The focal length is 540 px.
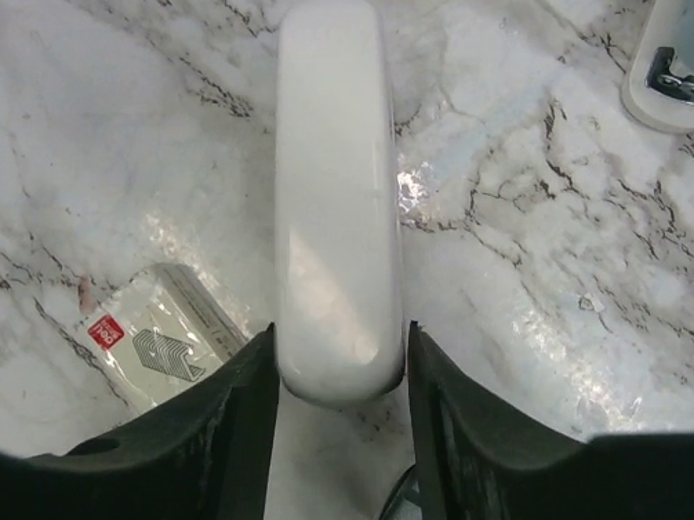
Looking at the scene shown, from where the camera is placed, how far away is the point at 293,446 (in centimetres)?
17.1

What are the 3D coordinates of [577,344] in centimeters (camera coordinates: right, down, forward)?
(7.0, 2.6, 16.2)

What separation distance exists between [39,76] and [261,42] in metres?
0.078

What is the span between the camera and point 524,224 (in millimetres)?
166

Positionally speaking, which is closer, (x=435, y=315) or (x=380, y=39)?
(x=380, y=39)

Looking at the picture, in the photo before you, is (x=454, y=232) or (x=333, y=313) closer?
(x=333, y=313)

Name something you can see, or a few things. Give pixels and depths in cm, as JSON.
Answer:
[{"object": "all-white bar", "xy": [333, 218], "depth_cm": 12.9}, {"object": "small cream box", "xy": [160, 342], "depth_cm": 16.2}]

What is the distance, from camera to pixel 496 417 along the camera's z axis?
8.6 centimetres

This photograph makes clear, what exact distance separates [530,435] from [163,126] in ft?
0.504

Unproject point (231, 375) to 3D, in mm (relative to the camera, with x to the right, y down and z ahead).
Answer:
(-24, 24, 111)

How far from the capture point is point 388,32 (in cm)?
17.4

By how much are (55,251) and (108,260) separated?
19 mm

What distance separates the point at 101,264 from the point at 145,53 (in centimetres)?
7.2

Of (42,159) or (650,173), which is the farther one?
(42,159)

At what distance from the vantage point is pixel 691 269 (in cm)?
15.9

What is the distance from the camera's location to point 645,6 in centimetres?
16.5

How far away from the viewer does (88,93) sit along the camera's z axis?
18.6 centimetres

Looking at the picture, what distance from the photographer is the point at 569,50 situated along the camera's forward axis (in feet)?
0.548
